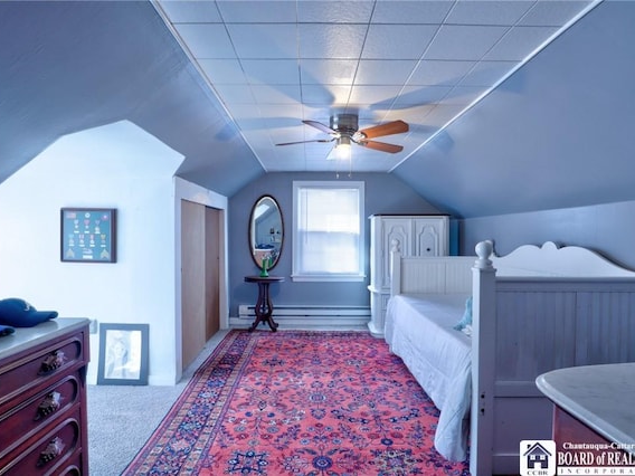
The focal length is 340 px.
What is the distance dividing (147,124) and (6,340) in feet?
4.77

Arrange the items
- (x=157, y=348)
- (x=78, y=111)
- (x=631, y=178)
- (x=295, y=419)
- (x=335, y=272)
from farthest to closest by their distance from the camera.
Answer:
(x=335, y=272) → (x=157, y=348) → (x=295, y=419) → (x=631, y=178) → (x=78, y=111)

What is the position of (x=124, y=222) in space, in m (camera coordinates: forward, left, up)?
(2.90, 1.69, 0.13)

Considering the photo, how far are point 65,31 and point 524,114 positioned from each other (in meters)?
2.45

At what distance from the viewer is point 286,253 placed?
197 inches

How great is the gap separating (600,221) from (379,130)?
1.69m

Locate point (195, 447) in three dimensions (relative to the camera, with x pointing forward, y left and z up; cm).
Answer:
(209, 77, -132)

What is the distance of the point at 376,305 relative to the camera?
4.52m

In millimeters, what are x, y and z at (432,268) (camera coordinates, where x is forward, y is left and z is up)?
(3890, -1297, -351)

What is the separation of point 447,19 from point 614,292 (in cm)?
155

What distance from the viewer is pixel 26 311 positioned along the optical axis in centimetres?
131

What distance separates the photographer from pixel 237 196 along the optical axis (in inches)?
194

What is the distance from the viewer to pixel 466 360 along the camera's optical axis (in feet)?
6.53

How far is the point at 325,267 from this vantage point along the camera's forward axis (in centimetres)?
502

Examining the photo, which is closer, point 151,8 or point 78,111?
point 151,8

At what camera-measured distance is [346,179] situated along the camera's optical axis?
16.4 ft

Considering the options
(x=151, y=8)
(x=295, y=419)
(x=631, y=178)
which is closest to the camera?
(x=151, y=8)

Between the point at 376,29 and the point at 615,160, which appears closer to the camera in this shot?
the point at 376,29

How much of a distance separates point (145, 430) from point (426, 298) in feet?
9.22

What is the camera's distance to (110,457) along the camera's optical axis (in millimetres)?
1996

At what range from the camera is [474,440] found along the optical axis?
1815 millimetres

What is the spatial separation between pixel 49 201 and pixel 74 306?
0.94 meters

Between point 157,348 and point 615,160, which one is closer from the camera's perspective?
point 615,160
